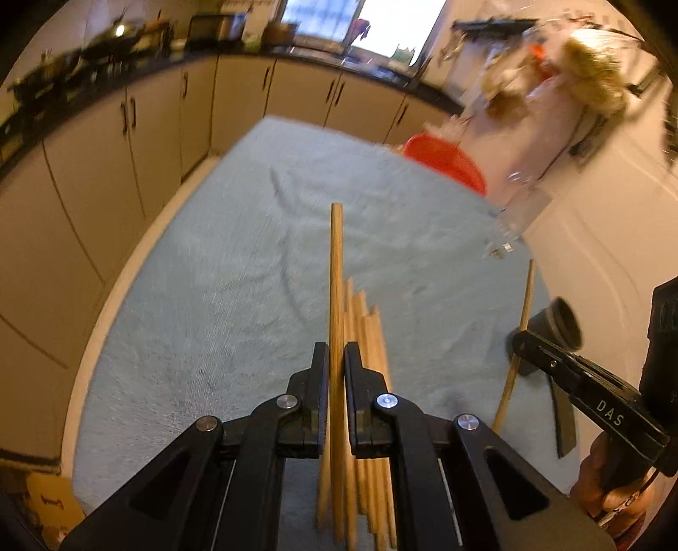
The blue cloth @ (220,288) appears at a camera distance of 23.7 cm.
The distance from the camera to the cup @ (557,322) is 23.4 cm.
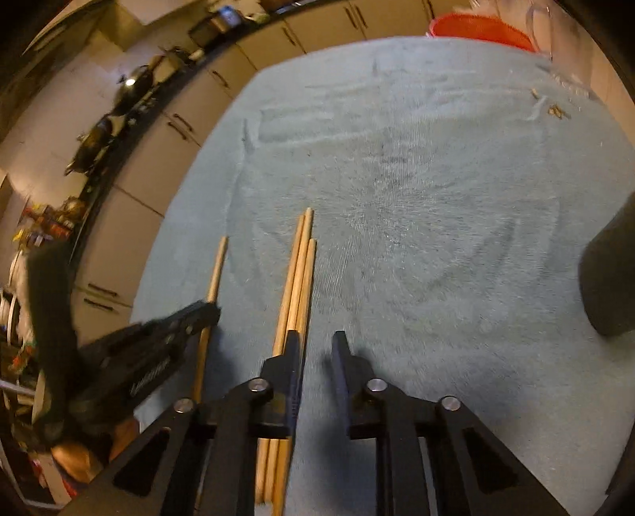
The single chopstick @ (216,270) appears at a camera distance of 22.0 cm.
The distance from the camera to the spot at (491,211) is 13.6 cm.
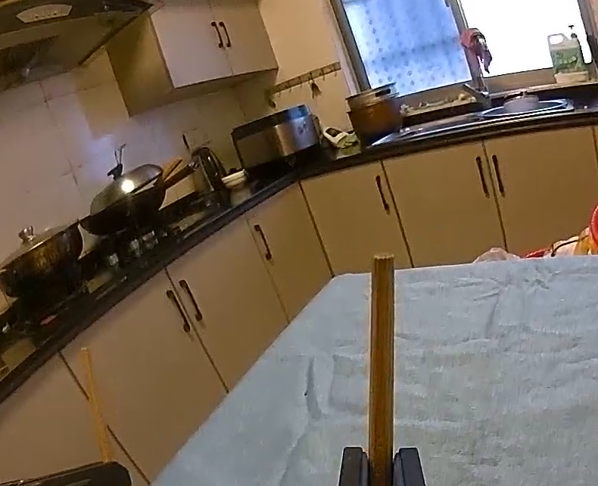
The spot at (152,453) appears at a camera distance of 108.5 cm.
The distance from the camera to the spot at (260,135) is 182.5 cm.
